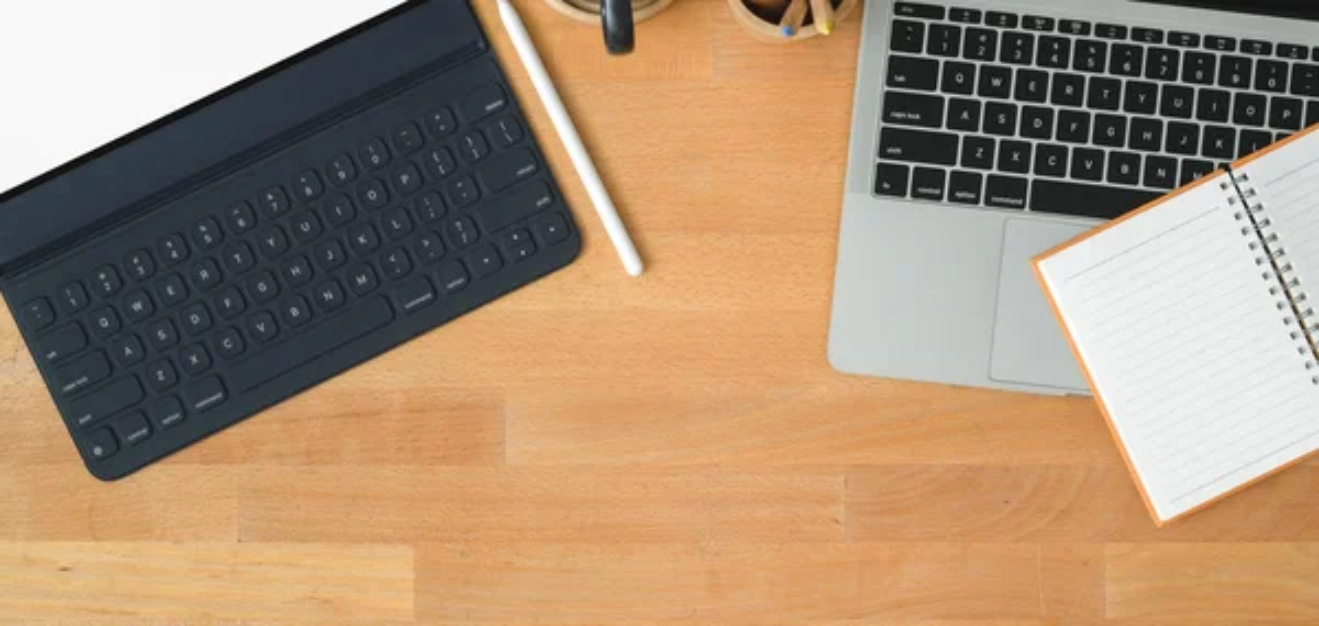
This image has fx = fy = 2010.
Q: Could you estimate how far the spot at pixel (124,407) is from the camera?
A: 40.8 inches.
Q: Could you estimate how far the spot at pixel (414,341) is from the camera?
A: 41.3 inches.
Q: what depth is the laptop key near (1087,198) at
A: 41.1 inches.
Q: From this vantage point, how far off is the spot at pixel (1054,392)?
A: 41.2 inches.
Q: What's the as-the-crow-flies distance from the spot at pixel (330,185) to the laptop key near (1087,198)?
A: 15.5 inches.
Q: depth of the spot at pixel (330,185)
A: 41.1 inches.
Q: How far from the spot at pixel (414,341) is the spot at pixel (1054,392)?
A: 13.1 inches.
